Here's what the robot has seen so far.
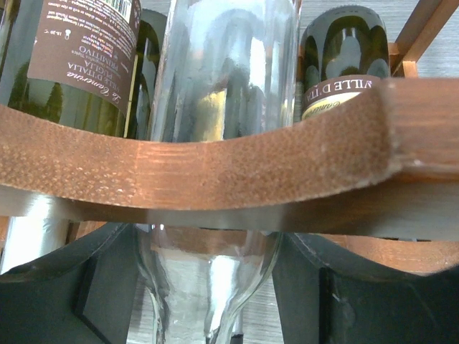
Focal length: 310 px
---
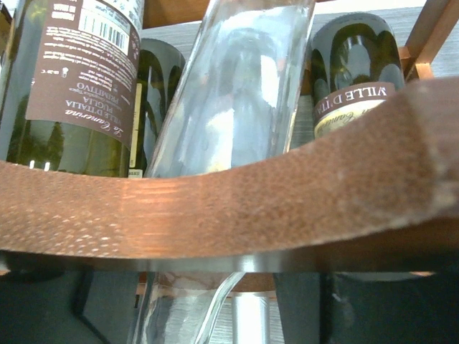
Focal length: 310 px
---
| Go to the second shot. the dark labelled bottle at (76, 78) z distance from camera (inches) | 5.9 |
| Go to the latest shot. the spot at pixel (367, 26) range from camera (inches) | 10.2 |
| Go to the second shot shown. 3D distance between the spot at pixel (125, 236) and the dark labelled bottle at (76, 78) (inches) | 4.8 |
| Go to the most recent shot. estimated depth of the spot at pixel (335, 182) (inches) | 2.0 |
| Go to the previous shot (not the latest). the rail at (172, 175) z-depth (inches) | 2.9 |
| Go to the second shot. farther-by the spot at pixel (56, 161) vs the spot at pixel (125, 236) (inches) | 3.4 |
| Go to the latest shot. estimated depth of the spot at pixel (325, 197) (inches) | 2.0 |
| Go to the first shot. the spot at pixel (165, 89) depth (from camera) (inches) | 4.4 |
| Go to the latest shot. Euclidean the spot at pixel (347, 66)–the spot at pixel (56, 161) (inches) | 8.4 |
